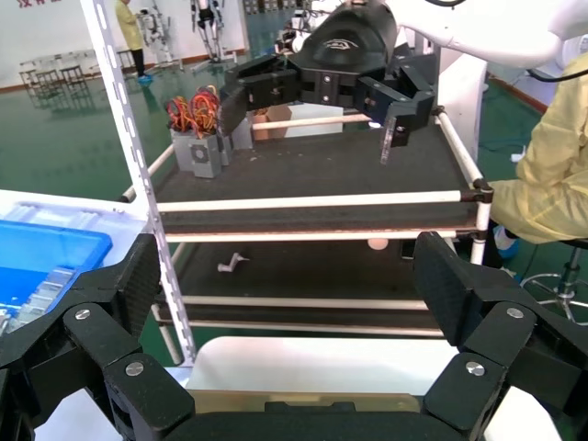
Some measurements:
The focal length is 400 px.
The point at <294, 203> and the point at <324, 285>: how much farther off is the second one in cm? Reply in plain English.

Along the viewing axis, the point at <324, 285> lies beyond the point at <294, 203> by 27 cm.

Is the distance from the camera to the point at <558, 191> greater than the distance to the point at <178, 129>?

No

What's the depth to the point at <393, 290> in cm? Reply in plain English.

The camera is separated from the point at <393, 290> by 146 cm.

